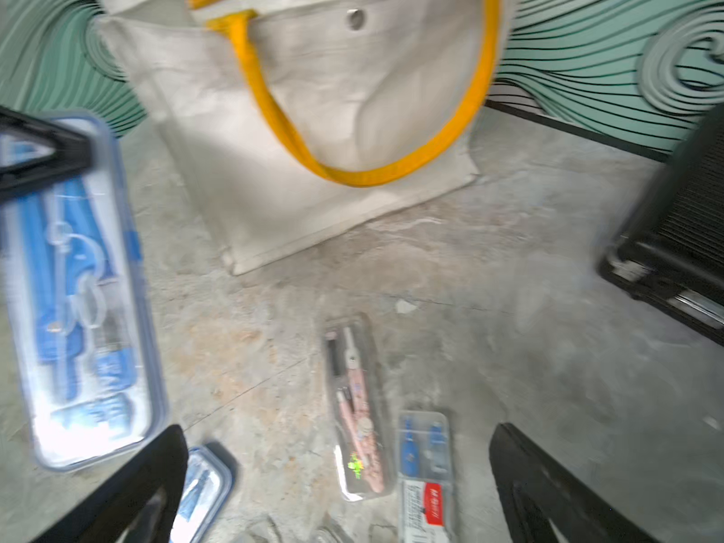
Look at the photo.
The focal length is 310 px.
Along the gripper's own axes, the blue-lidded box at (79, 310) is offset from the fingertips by 13.0 cm to the left, 0.1 cm up and 6.7 cm forward.
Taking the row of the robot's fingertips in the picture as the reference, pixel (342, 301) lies above it.
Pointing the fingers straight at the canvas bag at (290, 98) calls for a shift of 3.3 cm to the left and 9.2 cm up.
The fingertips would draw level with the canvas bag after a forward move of 19.3 cm.
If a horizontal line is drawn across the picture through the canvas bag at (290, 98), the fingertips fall below it.
